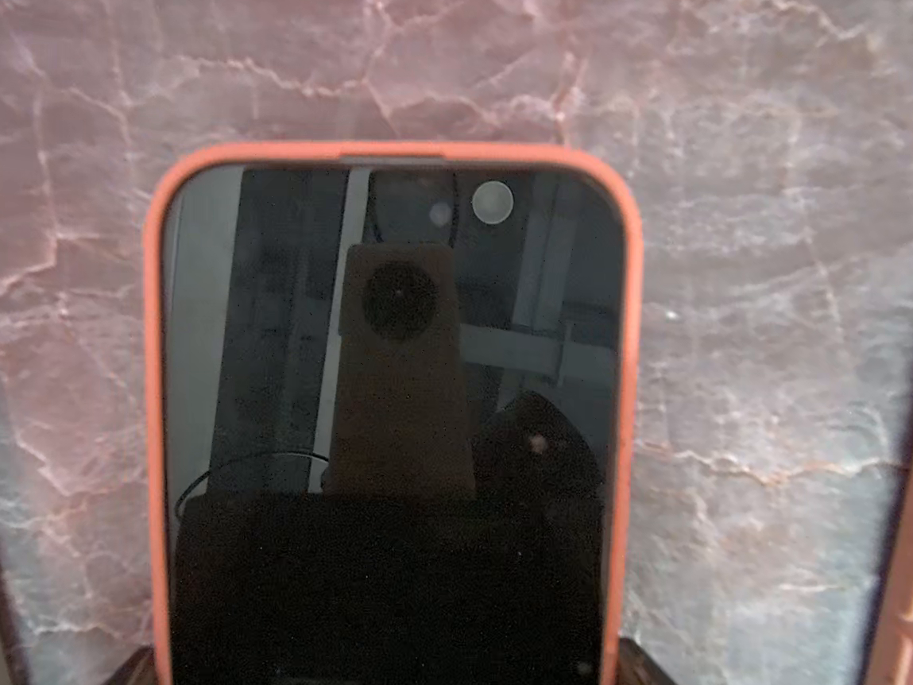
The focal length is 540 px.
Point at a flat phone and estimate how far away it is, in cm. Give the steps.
Location: (389, 468)
Endpoints: (152, 494), (628, 494)
Span in the image = 628 − 152 = 476 px
Physical span ≈ 7.6 cm
Depth = focal length × physical span ÷ span in the image = 540 × 7.6 ÷ 476 = 8.6 cm
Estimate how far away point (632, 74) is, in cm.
8.8
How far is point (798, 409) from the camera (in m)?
0.093
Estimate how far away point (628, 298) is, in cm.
8.3
